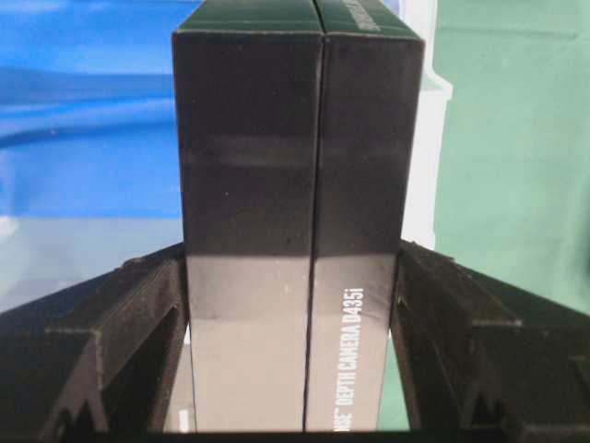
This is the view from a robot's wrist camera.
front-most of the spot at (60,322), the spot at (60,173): the spot at (60,322)
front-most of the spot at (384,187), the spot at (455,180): the spot at (384,187)
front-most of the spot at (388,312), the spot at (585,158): the spot at (388,312)
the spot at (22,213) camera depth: 44 centimeters
